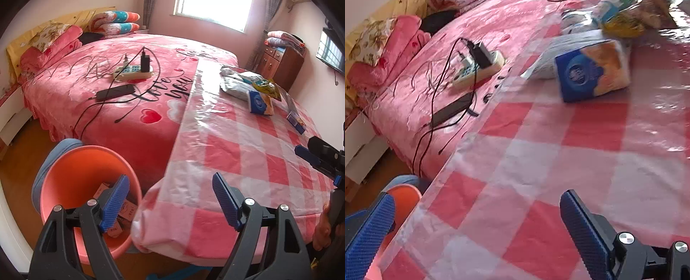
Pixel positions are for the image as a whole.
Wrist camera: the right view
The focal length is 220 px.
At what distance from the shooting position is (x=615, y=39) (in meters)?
0.23

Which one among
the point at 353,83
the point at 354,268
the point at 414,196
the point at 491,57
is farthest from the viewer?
the point at 353,83

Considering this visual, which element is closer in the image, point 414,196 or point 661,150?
point 661,150

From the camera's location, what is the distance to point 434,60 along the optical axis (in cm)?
106.9

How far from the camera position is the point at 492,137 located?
0.829ft

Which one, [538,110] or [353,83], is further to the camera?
[353,83]

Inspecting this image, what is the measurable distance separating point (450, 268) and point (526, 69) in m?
0.28

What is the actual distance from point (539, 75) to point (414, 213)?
23.0cm

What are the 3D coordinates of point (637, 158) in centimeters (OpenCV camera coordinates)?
(9.5, 1.5, 15.5)

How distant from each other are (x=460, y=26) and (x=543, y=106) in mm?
1331

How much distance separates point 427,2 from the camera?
1.79 m

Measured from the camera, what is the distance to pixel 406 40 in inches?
53.92

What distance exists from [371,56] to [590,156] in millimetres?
1586

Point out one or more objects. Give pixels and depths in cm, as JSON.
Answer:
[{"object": "bench", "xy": [603, 169], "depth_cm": 16.4}]

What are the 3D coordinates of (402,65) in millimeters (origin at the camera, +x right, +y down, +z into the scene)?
(-815, -546, 1369)

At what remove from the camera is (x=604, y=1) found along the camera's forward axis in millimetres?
248

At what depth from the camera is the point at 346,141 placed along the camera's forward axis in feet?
4.24

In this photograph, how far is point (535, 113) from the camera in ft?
0.80
